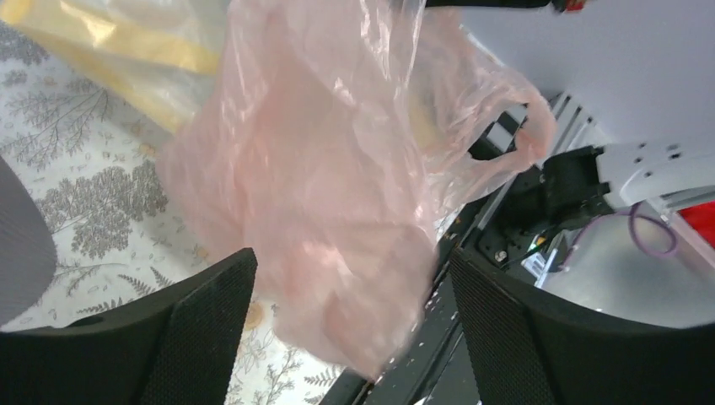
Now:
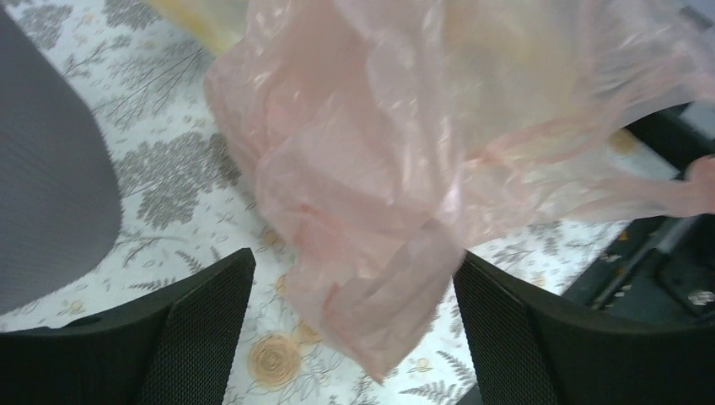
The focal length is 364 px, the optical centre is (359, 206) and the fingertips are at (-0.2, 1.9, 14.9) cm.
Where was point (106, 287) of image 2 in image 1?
[53, 316]
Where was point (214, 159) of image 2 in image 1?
[140, 189]
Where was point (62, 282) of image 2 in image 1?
[6, 319]
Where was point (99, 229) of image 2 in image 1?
[43, 266]
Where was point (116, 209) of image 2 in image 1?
[51, 244]
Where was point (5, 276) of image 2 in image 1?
out of view
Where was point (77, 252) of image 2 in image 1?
[25, 290]
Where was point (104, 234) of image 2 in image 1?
[46, 267]
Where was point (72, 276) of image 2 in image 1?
[16, 312]
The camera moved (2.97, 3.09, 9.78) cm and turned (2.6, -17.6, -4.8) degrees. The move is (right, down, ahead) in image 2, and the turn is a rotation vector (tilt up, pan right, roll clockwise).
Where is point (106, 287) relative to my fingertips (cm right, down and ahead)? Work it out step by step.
In image 1: (53, 316)
Lens distortion: small
With the camera's turn undone = (53, 316) rotated by (-2.6, 17.6, 4.8) degrees = (199, 296)
Shift in x = 199 - 106 = 93 px
Pixels from centre = 199 - 359 = -160 px
Depth = (focal length × move right - pixels from centre × move ahead) / shift = (364 × 2.97 - (-160) × 9.78) / 93 = (1081.08 - (-1564.8)) / 93 = 2645.88 / 93 = 28.5 cm
Right of the camera ≈ -20.1 cm
Down from the camera ≈ 6.4 cm
From the fingertips = (right, down, depth) - fingertips = (-20.1, 6.4, 28.5) - (-0.2, 1.9, 14.9) = (-19.9, 4.5, 13.6) cm
Between the fingers? no
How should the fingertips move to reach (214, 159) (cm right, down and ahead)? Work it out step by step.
In image 1: (140, 189)
Lens distortion: small
With the camera's turn undone = (140, 189) rotated by (-2.6, 17.6, 4.8) degrees = (273, 195)
Shift in x = 273 - 214 = 59 px
Pixels from centre = 273 - 359 = -86 px
Depth = (focal length × move right - pixels from centre × move ahead) / shift = (364 × 2.97 - (-86) × 9.78) / 59 = (1081.08 - (-841.08)) / 59 = 1922.16 / 59 = 32.6 cm
Right of the camera = (x - centre x) × depth / focal length = (214 - 359) × 32.6 / 364 = -13.0 cm
Down from the camera = (y - centre y) × depth / focal length = (159 - 206) × 32.6 / 364 = -4.2 cm
From the fingertips = (right, down, depth) - fingertips = (-13.0, -4.2, 32.6) - (-0.2, 1.9, 14.9) = (-12.8, -6.1, 17.7) cm
Between the fingers? no
